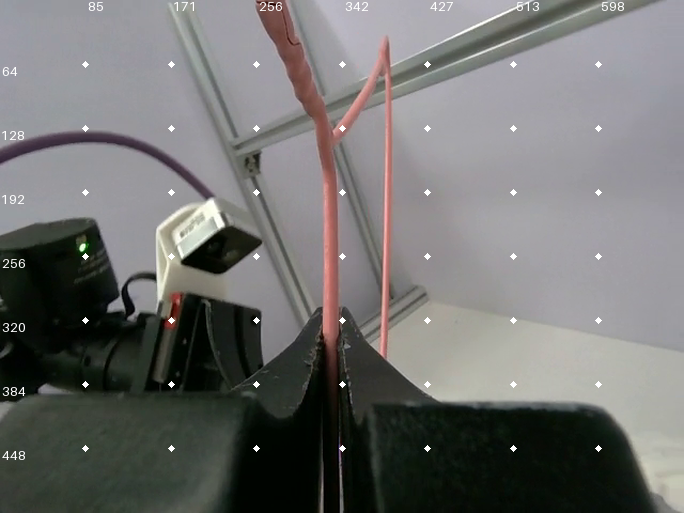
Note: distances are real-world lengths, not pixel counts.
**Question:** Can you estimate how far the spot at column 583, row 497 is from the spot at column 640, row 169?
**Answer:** 657 millimeters

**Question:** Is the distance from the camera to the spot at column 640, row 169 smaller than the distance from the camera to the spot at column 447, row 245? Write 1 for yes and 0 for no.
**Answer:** 1

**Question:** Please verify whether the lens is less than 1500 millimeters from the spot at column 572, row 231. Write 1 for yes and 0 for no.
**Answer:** 1

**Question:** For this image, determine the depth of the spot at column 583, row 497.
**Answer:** 30 millimeters

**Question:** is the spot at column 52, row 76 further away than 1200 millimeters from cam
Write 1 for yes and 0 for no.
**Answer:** 0

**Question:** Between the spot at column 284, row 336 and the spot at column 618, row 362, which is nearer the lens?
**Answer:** The spot at column 618, row 362

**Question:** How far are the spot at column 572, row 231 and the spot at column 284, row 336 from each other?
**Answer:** 617 millimeters

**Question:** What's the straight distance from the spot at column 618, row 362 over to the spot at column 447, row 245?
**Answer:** 374 millimeters

